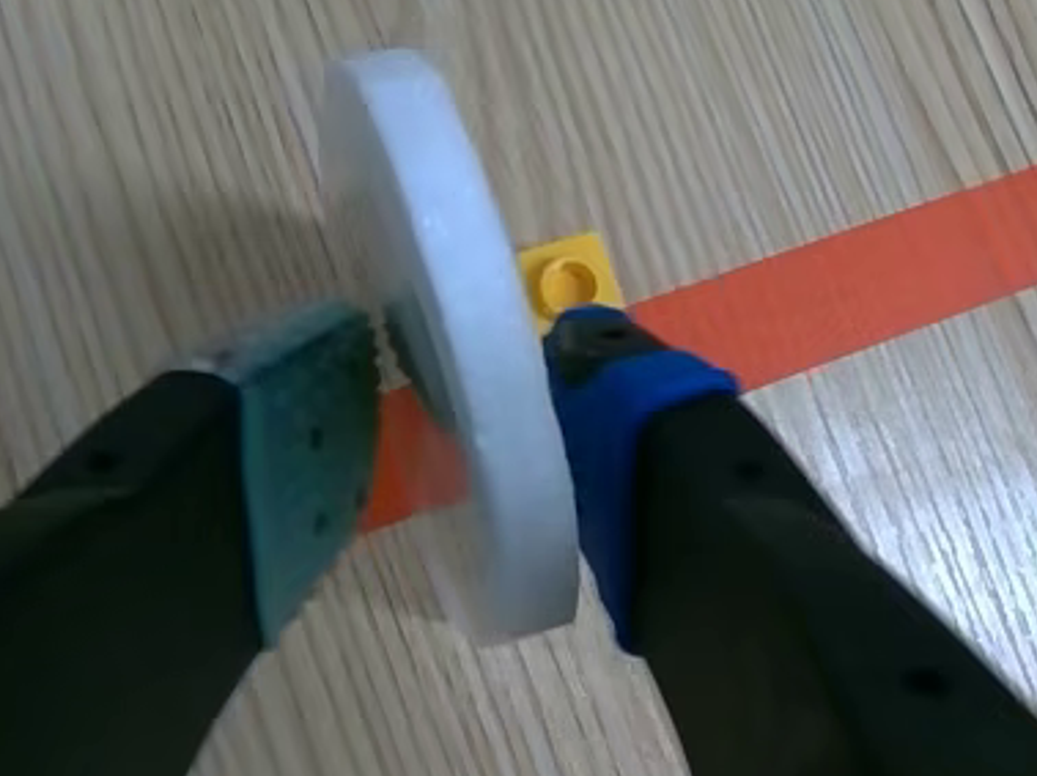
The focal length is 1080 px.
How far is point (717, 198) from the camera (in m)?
0.189
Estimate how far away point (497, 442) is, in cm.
9.2
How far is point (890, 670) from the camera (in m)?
0.066
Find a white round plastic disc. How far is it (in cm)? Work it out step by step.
Location: (407, 185)
Opposite edges: (374, 56), (533, 632)
Apparent size = sqrt((533 - 374)^2 + (632 - 56)^2) = 598 px
Real size ≈ 5.5 cm
Depth = focal length * real size / apparent size = 1080 * 5.5 / 598 = 9.9 cm
